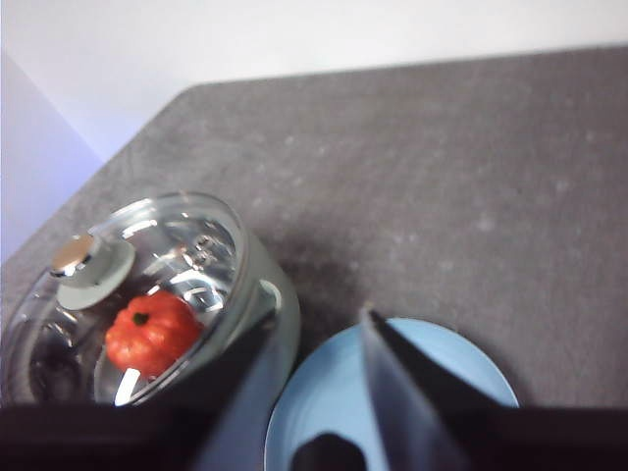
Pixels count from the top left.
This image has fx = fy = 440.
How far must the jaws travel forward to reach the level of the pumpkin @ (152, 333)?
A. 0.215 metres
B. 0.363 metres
A
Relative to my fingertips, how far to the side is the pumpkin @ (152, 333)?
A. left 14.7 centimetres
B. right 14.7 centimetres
A
